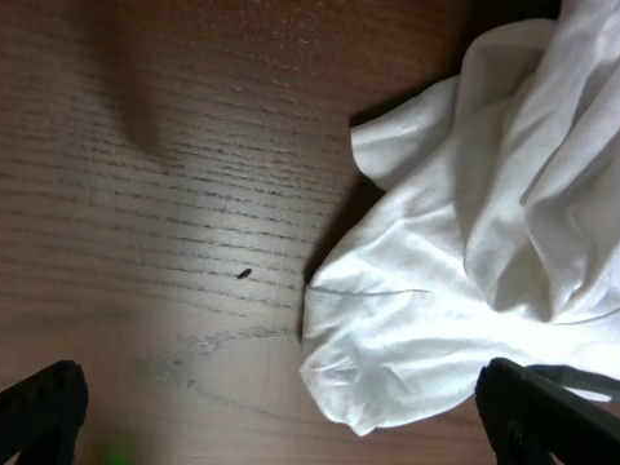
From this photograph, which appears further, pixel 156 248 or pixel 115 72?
pixel 156 248

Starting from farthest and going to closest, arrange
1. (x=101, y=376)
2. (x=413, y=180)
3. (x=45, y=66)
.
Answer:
(x=101, y=376) > (x=413, y=180) > (x=45, y=66)

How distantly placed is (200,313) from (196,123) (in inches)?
3.21

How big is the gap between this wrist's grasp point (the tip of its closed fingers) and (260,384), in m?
0.118

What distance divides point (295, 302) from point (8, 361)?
0.418 feet

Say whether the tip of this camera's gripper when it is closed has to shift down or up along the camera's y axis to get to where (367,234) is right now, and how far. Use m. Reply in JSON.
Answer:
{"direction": "up", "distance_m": 0.033}

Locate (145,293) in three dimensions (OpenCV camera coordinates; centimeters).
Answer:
(-6.6, 2.5, 16.5)

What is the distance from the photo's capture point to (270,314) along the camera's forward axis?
181 mm

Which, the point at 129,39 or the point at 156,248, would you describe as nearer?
the point at 129,39

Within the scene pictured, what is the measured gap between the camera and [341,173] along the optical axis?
0.150 metres

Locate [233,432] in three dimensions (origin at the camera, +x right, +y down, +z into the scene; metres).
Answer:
(-0.042, 0.107, 0.222)

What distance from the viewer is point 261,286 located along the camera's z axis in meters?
0.172

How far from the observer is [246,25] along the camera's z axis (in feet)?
0.393

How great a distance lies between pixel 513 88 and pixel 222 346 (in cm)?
15.0

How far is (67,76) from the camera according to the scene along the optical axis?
11.9cm

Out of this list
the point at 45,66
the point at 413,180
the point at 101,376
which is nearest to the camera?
the point at 45,66

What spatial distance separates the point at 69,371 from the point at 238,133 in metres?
0.085

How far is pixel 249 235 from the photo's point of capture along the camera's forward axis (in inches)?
6.21

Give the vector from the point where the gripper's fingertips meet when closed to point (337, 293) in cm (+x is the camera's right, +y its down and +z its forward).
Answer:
(1.8, -1.0, 7.0)

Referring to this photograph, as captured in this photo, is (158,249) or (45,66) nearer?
(45,66)

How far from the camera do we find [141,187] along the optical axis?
0.462ft

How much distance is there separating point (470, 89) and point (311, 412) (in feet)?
0.567

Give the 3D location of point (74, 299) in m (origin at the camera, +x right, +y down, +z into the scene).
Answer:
(-0.094, 0.027, 0.161)

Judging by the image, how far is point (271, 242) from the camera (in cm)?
16.1

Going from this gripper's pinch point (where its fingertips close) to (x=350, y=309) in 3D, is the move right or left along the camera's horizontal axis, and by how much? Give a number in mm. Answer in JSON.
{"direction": "right", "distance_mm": 23}

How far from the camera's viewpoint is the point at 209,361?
0.625 ft

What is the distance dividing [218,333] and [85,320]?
0.055 metres
